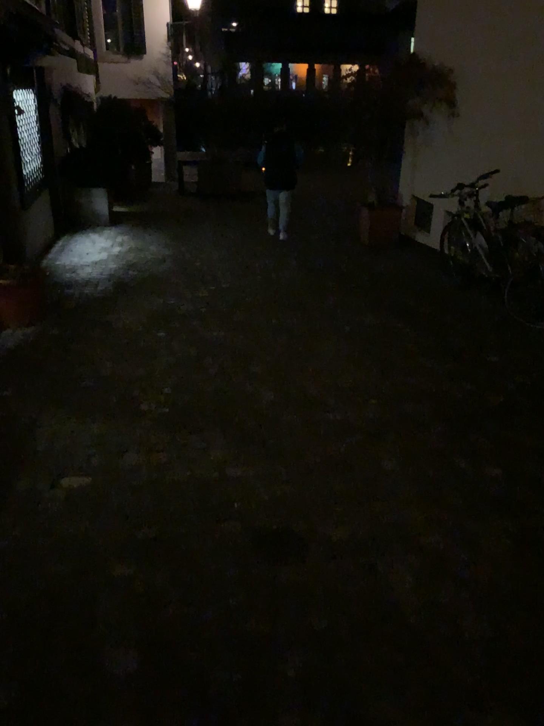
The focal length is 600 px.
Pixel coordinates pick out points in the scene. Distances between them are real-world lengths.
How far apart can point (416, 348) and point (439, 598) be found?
8.24ft

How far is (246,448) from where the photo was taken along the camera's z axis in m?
2.75

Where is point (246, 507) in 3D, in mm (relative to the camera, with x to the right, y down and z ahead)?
(-93, 581, 2295)

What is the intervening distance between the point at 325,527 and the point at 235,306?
3027 millimetres

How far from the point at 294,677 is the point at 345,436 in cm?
142

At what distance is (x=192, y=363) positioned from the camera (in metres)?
3.74

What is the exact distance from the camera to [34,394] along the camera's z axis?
10.7ft

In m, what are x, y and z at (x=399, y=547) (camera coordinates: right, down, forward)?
(0.45, 0.67, 2.09)

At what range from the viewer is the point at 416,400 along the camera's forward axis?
335 centimetres

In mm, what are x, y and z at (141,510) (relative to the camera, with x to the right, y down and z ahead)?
(-482, 579, 2246)

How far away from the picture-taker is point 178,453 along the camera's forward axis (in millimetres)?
2674

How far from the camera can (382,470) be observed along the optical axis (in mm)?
2592

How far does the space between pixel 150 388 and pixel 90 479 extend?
37.9 inches

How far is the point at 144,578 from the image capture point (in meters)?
1.90

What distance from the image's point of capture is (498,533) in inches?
85.8

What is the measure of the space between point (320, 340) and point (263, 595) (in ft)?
8.48

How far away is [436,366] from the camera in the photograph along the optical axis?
153 inches
